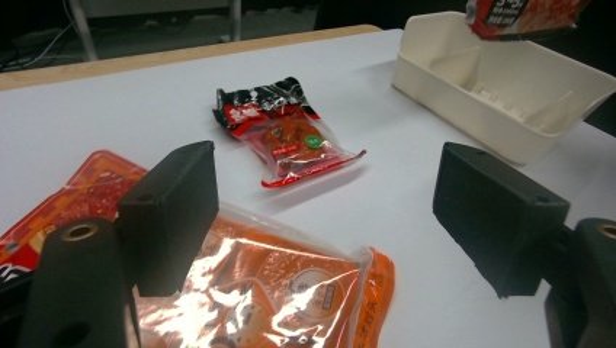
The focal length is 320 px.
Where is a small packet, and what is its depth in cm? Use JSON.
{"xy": [501, 19], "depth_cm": 30.7}
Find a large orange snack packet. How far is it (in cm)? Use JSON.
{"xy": [279, 293], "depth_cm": 19.5}
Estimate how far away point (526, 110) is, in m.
0.443
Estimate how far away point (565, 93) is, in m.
0.401
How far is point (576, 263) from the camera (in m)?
0.063
